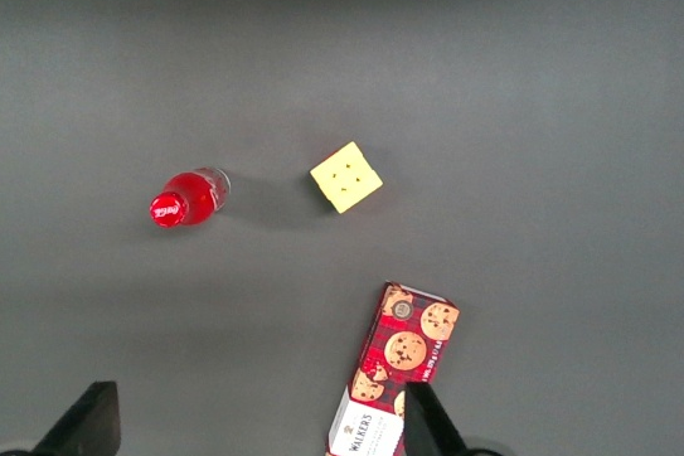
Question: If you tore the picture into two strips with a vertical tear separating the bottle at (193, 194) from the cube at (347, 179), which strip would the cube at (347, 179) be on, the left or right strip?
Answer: right

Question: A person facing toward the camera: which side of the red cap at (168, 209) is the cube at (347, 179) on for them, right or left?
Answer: left

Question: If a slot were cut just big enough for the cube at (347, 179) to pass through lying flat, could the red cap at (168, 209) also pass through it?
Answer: yes

